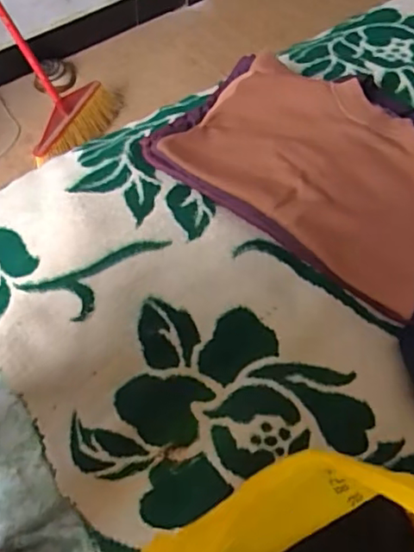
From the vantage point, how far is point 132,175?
0.961m

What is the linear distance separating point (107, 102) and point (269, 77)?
2.748 ft

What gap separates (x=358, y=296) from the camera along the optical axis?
83.9 centimetres

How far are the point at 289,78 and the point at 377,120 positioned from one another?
6.67 inches

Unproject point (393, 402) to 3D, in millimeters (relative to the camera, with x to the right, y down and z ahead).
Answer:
(236, 156, 785)

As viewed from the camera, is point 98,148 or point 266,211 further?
point 98,148

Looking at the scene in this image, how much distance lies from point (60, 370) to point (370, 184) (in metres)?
0.524

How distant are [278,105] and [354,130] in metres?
0.133

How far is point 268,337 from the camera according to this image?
819 millimetres

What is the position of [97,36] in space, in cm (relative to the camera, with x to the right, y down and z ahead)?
(-37.0, -81.3, 191.0)

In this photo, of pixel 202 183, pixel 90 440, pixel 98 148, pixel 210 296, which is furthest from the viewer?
pixel 98 148

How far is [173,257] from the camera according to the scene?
2.851ft

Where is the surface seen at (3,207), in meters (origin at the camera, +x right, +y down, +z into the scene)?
(-0.340, -0.117, 0.966)

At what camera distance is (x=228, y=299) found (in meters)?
0.838

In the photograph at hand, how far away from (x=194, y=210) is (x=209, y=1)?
150.7 centimetres

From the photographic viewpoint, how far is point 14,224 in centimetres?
94.0

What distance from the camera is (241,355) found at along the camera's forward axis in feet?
2.641

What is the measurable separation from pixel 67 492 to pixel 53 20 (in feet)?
5.123

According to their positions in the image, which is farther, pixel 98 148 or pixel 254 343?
pixel 98 148

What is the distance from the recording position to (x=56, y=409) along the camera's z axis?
2.617ft

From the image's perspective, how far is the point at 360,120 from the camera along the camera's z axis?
3.146 ft

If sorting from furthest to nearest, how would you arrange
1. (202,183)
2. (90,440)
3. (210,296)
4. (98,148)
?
(98,148) > (202,183) > (210,296) > (90,440)

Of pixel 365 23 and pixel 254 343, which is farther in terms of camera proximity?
pixel 365 23
